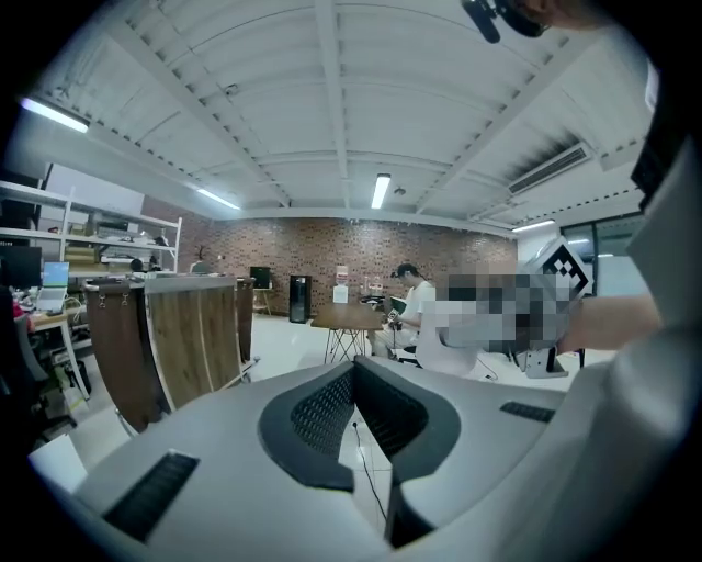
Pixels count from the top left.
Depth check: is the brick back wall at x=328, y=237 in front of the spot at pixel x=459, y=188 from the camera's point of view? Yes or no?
No.

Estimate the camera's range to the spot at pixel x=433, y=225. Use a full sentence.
The range from the camera to the spot at pixel x=433, y=225 is 3.79 meters.

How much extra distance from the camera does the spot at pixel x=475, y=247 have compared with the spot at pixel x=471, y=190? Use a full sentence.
The range offset of the spot at pixel x=475, y=247 beyond the spot at pixel x=471, y=190 is 1.10 meters.

